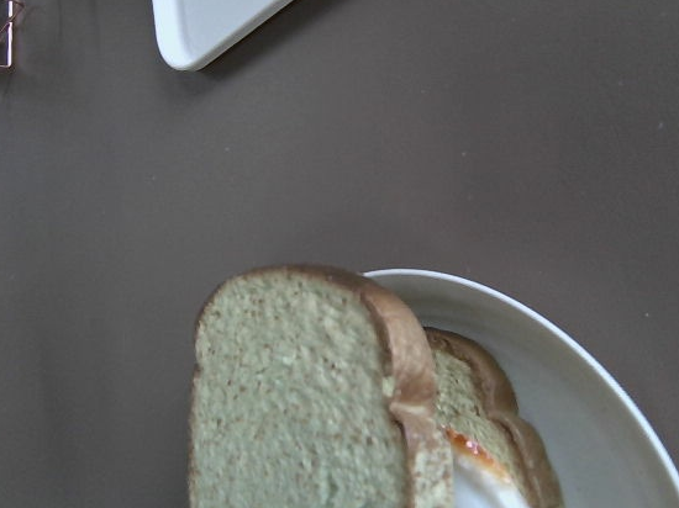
<question>Range to the spot at column 353, row 397, in cm?</question>
<answer>13.2</answer>
<question>How far does the camera sit from the spot at column 26, row 213, in cm?</question>
<answer>51.8</answer>
<question>Camera-to-spot at column 575, row 409 range, in cm?</question>
<answer>18.7</answer>
<question>How do the spot at column 673, row 169 and the spot at column 416, row 125 compare, which is closer to the camera?</question>
<answer>spot at column 673, row 169</answer>
<question>How much farther from the viewer is the spot at column 125, row 450 than the spot at column 272, row 440, in cm?</question>
<answer>24.8</answer>
<question>distance between the spot at column 353, row 397 and the spot at column 26, row 213, in cm?</question>
<answer>48.5</answer>
